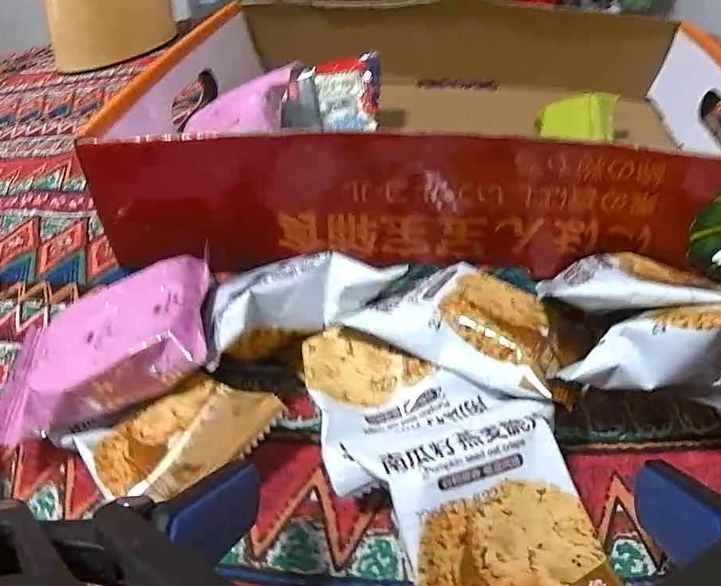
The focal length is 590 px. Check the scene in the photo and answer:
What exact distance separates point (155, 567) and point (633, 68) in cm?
42.9

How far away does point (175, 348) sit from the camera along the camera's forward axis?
180 millimetres

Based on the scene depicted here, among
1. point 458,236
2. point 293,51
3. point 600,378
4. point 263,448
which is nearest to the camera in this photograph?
point 600,378

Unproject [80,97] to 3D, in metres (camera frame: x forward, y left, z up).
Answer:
(0.472, 0.259, 0.176)

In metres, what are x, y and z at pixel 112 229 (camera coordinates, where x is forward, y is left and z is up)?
(0.250, 0.113, 0.029)

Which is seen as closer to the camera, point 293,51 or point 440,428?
point 440,428

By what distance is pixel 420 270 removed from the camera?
245 mm

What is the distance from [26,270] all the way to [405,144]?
8.36 inches

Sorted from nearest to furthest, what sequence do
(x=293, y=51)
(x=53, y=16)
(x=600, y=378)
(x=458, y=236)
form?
(x=600, y=378) < (x=458, y=236) < (x=293, y=51) < (x=53, y=16)

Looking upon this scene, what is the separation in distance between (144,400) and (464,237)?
0.14 m

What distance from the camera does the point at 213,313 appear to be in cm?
19.2

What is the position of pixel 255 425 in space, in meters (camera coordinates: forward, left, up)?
(0.177, 0.033, -0.040)

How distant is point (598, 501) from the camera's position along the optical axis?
0.16 m

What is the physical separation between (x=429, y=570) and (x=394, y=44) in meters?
0.36

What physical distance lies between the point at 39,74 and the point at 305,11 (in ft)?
1.22

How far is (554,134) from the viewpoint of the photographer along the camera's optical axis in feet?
0.98

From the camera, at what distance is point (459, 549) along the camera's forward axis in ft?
0.46

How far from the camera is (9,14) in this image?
2.52m

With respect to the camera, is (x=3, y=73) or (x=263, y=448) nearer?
(x=263, y=448)

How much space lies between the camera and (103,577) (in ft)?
0.28

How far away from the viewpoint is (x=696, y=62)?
1.055ft

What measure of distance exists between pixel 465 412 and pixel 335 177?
0.10m
